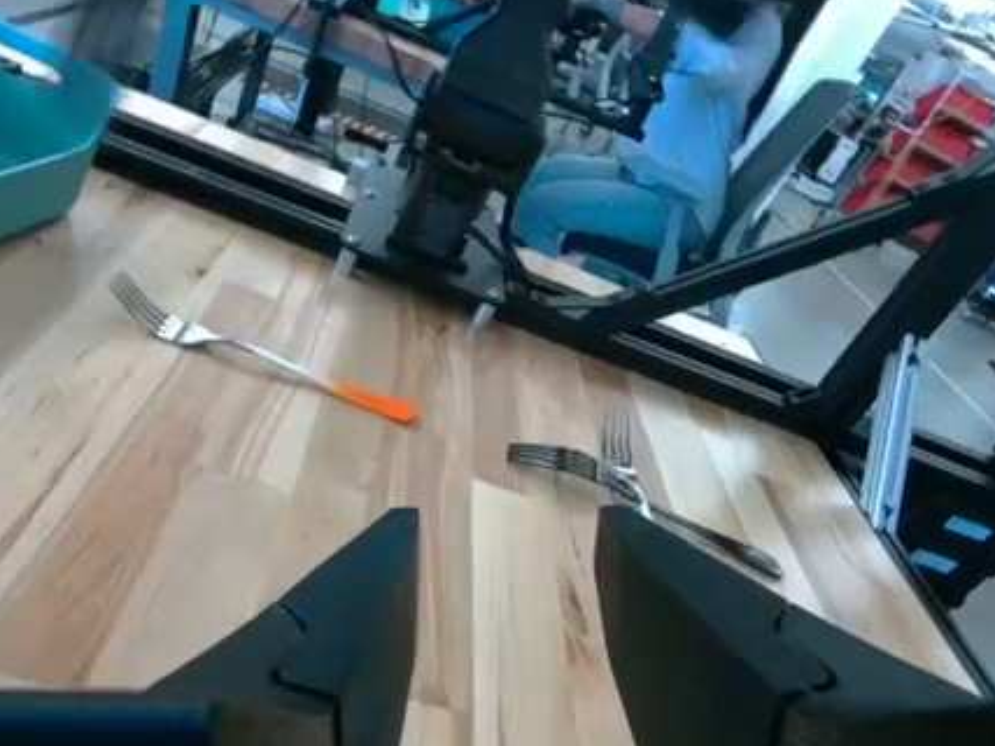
<question>Which side border of the image, right or left, has less space between it and the fork near (178, 332)?</question>
<answer>Left</answer>
<question>If the fork near (178, 332) is the target, is a rightward correction in the camera view the wrong move?</question>
<answer>Yes</answer>
